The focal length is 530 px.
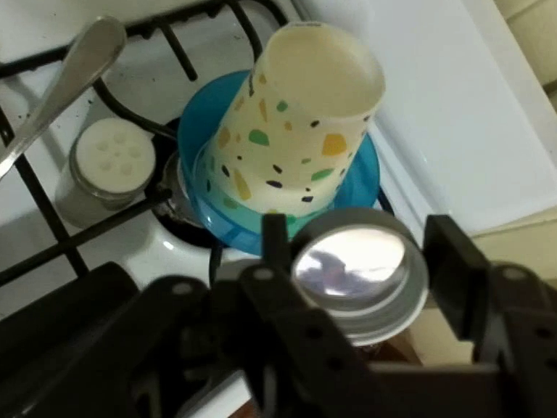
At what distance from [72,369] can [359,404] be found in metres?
0.050

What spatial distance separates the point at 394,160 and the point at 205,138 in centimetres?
19.0

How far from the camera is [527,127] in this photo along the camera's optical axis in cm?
36.4

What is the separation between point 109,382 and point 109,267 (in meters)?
0.176

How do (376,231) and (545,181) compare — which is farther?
(545,181)

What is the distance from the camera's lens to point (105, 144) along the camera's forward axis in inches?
10.07

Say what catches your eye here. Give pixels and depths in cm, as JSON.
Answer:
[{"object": "speckled cup", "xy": [294, 128], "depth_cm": 23.6}, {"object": "metal spoon", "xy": [7, 165], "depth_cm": 27.3}, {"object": "black cylinder", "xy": [28, 345], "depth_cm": 22.5}, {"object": "white-topped shaker", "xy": [107, 162], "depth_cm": 25.5}, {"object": "burner grate", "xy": [53, 220], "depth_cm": 27.8}]

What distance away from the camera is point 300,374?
87mm

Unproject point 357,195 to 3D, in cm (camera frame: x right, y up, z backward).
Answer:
(4.4, 0.8, -30.1)

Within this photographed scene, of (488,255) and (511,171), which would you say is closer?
(511,171)

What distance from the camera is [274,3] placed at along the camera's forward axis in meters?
0.414

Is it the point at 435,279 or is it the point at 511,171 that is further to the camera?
the point at 511,171

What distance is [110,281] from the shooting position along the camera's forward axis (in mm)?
252

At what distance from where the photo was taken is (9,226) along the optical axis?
30.8 centimetres

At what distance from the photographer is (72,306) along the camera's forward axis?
0.240m

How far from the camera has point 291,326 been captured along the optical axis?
99 millimetres

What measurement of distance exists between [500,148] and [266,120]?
0.698 feet

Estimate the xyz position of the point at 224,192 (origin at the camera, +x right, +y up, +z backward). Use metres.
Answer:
(-0.029, 0.009, -0.286)
